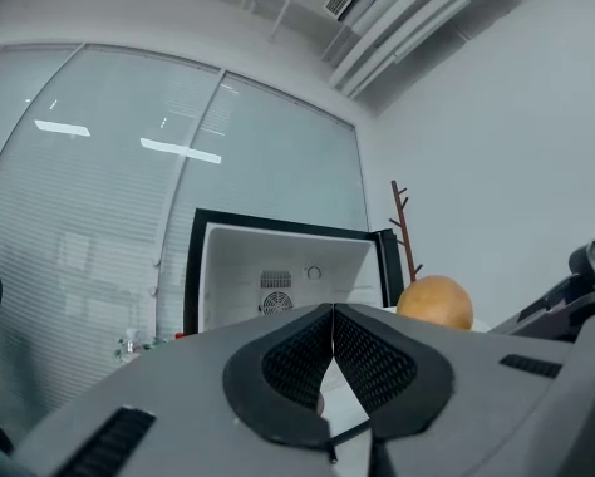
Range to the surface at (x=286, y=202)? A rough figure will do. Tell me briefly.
It's roughly 37 inches from the lens.
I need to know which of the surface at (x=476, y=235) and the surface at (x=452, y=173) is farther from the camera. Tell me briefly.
Farther: the surface at (x=452, y=173)
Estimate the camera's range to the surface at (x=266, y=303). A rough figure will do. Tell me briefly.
Depth: 20 inches.
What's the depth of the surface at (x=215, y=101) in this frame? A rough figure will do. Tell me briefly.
Its depth is about 34 inches.
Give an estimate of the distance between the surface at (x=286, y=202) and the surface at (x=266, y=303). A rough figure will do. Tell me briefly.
Looks like 22 inches.
